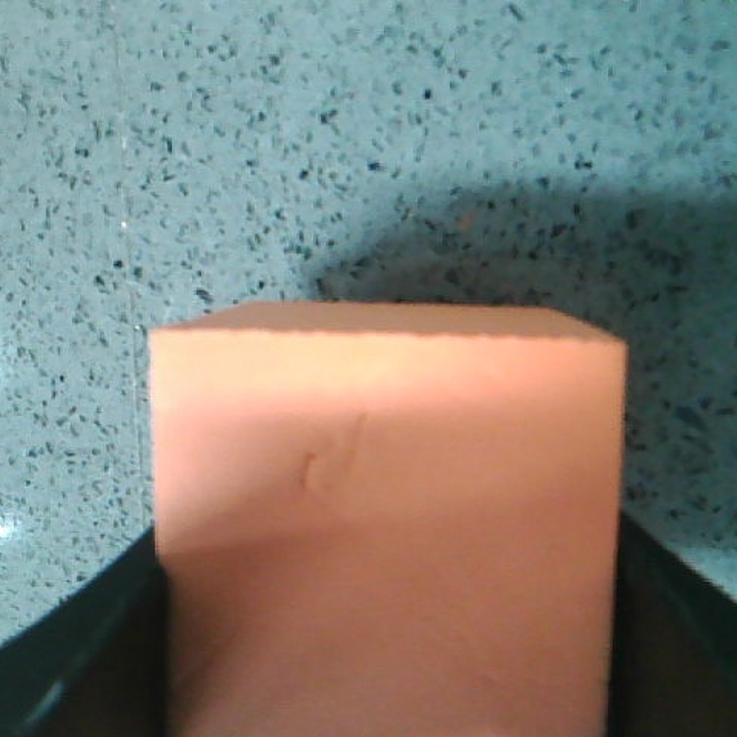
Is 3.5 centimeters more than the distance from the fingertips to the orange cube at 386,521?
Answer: yep
